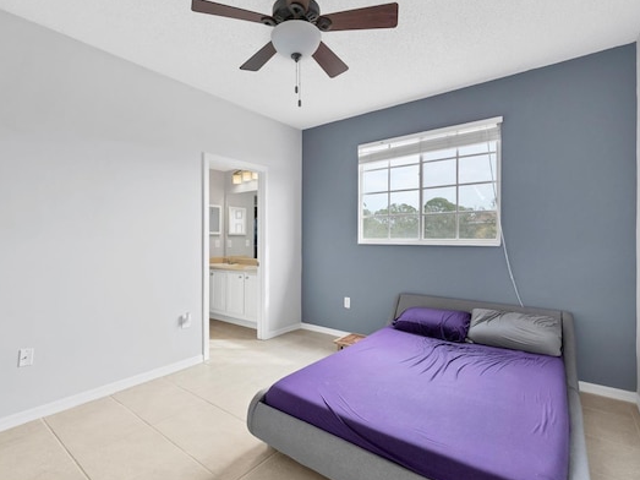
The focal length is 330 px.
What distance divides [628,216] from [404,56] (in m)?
2.16

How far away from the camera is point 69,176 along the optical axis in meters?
2.47

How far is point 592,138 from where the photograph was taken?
2782 mm

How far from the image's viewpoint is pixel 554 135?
294 centimetres

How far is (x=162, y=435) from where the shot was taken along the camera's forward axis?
210cm

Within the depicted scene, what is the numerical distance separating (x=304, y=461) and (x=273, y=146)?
350 cm

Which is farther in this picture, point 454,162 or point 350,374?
point 454,162

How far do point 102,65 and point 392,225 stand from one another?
317cm

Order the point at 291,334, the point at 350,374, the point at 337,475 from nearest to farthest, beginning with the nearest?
the point at 337,475 < the point at 350,374 < the point at 291,334

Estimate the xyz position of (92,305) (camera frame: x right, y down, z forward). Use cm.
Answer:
(-184, 53, 259)

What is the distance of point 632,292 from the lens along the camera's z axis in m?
2.65

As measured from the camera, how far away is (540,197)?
299 centimetres

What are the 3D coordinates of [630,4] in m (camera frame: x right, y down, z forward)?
(1.99, -1.51, 2.22)

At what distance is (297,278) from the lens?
4.64 meters

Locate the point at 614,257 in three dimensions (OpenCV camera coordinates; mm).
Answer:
(2330, 143, 2697)

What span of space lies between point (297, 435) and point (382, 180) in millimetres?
2998

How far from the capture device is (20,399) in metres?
2.20

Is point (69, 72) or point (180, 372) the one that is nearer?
point (69, 72)

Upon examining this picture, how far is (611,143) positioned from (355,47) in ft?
7.11

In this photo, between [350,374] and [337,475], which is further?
[350,374]

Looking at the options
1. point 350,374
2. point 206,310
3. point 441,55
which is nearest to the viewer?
point 350,374

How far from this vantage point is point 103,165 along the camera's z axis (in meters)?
2.67

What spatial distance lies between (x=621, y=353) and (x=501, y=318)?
2.91 feet
